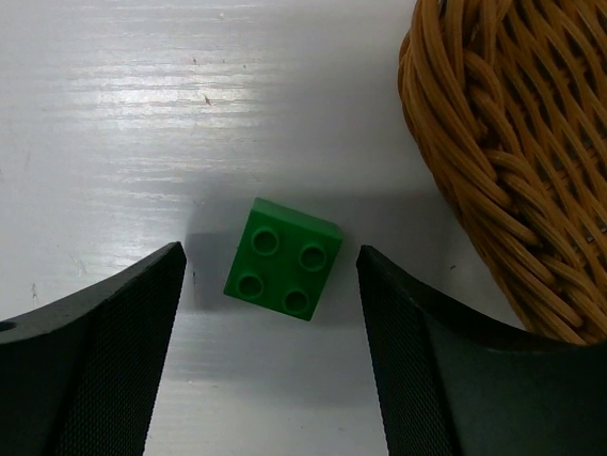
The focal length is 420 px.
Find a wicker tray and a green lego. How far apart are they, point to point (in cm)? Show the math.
Wicker tray: at (513, 76), depth ≈ 12.5 cm
Green lego: at (288, 250), depth ≈ 13.3 cm
Difference in the image plane ≈ 8.6 cm
Depth difference = 13.3 − 12.5 = 0.8 cm
Straight-line distance = √(difference in the image plane² + depth difference²) = √(8.6² + 0.8²) = 8.6 cm
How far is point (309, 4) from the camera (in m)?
0.136
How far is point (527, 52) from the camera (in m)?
0.125
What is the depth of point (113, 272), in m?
0.157
